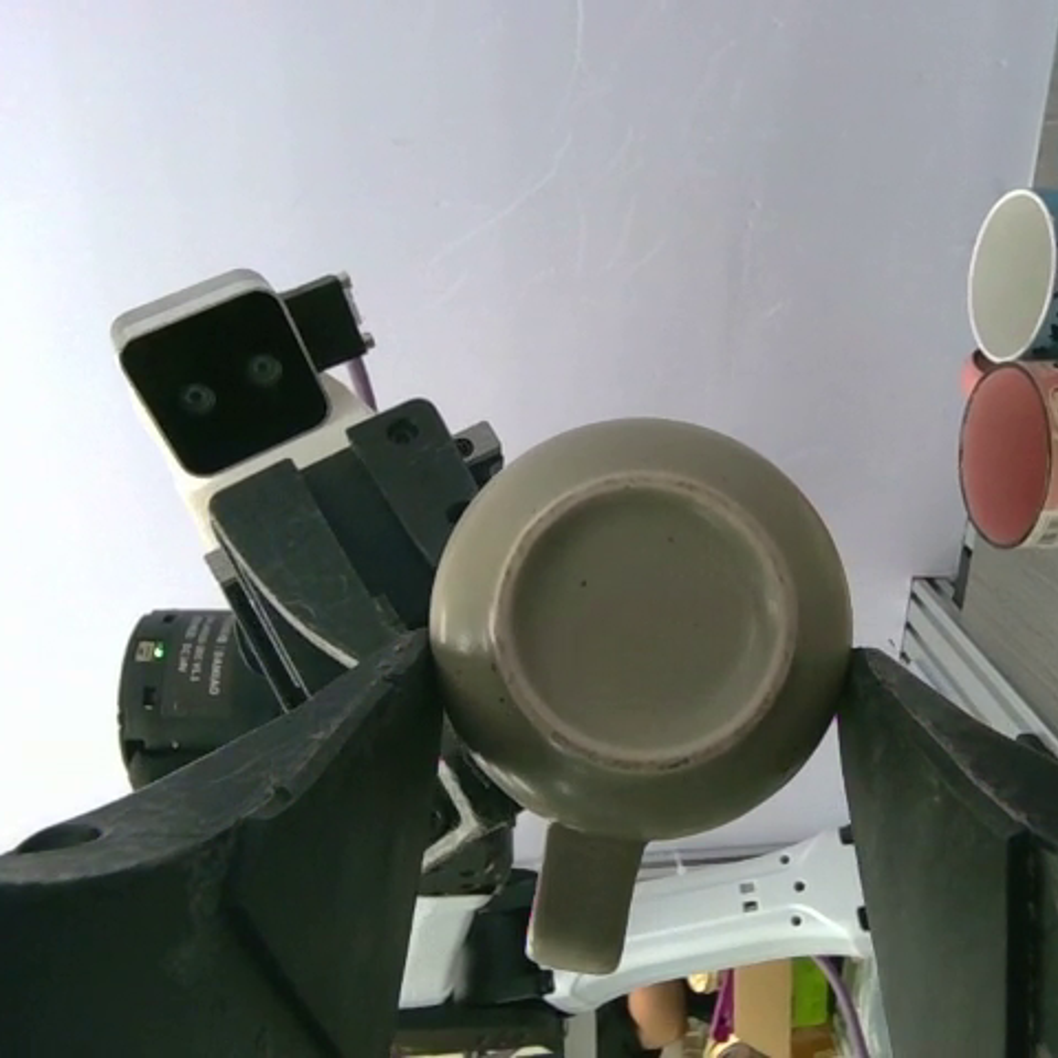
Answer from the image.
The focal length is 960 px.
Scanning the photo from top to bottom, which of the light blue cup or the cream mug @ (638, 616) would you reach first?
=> The light blue cup.
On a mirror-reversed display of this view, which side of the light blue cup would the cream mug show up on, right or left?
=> Right.
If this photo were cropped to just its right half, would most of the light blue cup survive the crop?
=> Yes.
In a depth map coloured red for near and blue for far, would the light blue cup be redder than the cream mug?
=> No.
